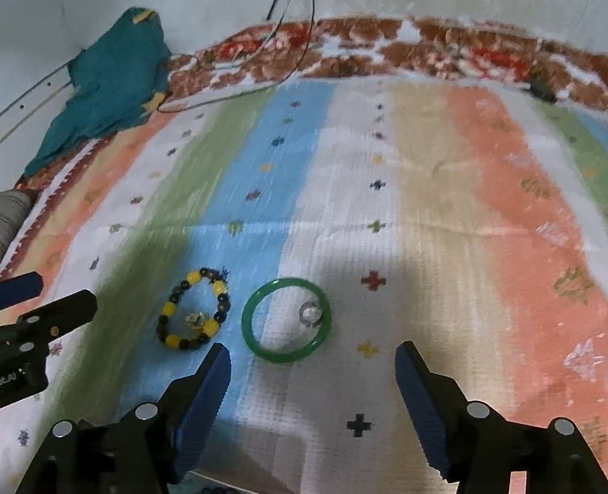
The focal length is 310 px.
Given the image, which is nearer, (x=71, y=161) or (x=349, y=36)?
(x=71, y=161)

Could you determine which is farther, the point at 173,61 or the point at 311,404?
the point at 173,61

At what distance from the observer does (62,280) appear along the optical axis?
32.8cm

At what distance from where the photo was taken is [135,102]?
0.664 metres

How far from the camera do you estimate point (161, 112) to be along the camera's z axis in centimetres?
63.4

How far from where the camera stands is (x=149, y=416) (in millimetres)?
68

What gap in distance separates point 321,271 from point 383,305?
0.199 ft

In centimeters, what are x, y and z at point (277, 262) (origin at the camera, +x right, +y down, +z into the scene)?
(-2.4, 1.4, 28.2)

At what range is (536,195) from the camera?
0.917ft

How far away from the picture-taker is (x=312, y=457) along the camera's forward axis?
16.9 centimetres

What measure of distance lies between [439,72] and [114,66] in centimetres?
88.3

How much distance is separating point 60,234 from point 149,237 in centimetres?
22.6

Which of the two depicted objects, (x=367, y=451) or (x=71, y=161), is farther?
(x=71, y=161)

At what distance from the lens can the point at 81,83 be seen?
772mm

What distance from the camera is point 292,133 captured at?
1.433 ft

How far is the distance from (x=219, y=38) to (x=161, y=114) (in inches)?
15.78

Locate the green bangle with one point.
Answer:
(287, 319)

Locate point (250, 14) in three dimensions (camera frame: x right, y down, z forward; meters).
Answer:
(-0.166, -0.698, 0.738)
